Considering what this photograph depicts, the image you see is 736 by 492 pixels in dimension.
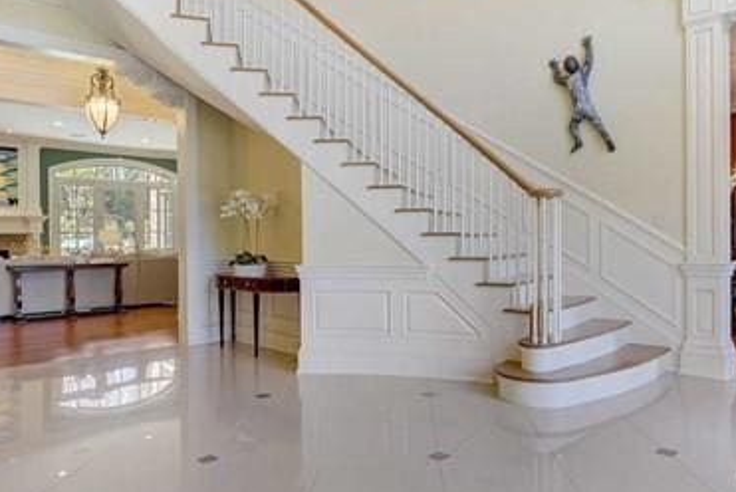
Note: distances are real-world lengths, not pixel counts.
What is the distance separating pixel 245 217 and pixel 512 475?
4.63 metres

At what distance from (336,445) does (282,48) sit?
3.72 meters

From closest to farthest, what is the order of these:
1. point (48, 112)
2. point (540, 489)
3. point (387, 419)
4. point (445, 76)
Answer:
point (540, 489) → point (387, 419) → point (445, 76) → point (48, 112)

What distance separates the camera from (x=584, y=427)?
11.0 ft

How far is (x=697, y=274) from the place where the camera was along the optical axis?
434cm

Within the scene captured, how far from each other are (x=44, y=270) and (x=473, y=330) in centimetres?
692

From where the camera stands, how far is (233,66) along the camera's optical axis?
17.0ft

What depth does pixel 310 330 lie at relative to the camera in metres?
5.09

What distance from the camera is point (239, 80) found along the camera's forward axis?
16.9ft

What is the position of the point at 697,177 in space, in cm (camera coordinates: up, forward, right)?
(53, 433, 257)

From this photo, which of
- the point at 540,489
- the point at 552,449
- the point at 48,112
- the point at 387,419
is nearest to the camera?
the point at 540,489

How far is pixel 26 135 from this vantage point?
12.6m

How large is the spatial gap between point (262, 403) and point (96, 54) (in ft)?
12.3

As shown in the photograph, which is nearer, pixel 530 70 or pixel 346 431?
pixel 346 431

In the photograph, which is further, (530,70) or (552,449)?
(530,70)

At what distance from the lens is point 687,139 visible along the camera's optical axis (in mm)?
4388

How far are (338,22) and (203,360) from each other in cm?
359

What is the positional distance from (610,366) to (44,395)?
409 centimetres

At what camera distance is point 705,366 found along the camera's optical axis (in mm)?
4302

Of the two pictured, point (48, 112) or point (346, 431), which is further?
point (48, 112)

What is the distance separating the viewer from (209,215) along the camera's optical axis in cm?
685

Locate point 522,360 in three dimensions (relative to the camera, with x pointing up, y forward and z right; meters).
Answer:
(-0.80, 4.05, 1.10)

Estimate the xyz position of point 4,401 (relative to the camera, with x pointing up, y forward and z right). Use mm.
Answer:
(-1084, 4384, -2502)
